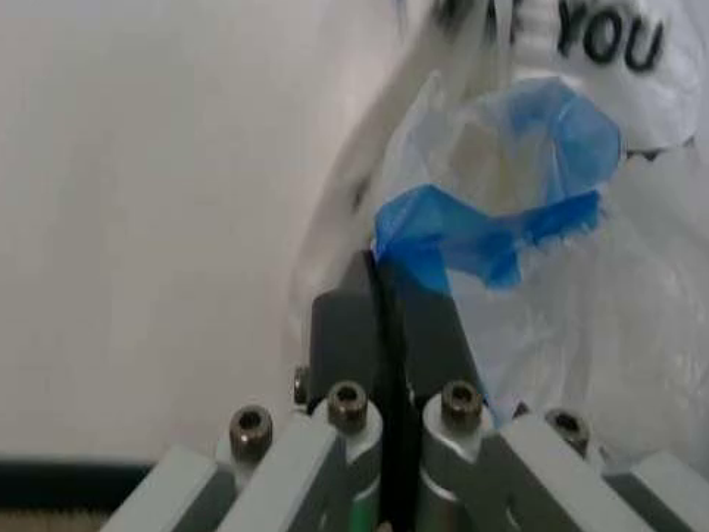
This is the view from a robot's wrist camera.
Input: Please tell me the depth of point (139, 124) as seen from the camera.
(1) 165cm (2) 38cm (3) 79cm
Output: 2
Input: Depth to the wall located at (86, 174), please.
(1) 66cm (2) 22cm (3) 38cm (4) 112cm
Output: 3
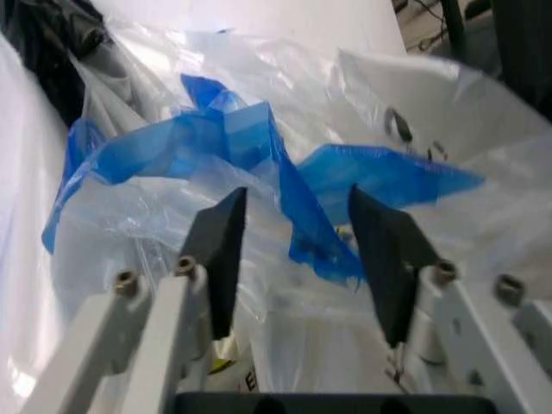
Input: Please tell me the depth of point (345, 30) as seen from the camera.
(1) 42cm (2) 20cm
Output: 1
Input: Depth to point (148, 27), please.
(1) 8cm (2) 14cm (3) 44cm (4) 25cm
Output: 4
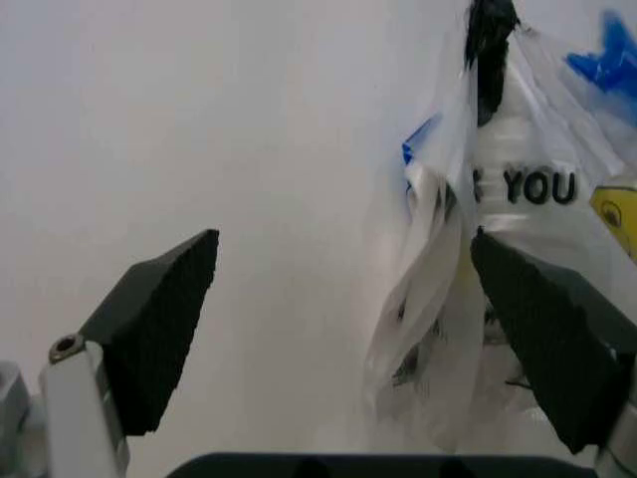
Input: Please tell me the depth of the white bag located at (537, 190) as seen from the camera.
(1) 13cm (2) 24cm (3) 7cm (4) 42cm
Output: 4
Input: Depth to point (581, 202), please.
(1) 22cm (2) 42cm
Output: 2
